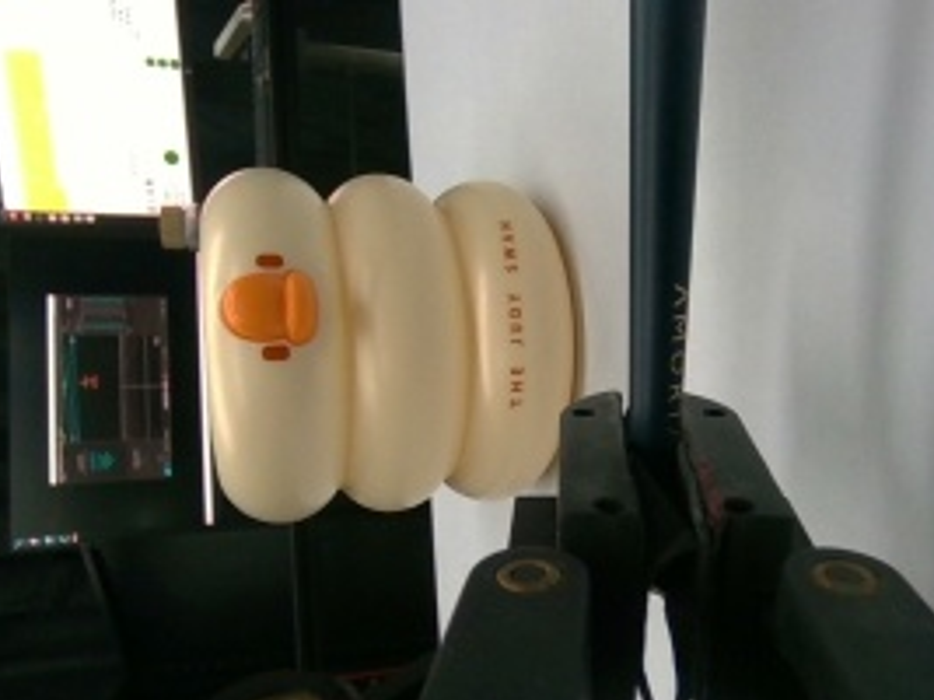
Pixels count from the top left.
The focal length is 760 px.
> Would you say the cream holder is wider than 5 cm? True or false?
true
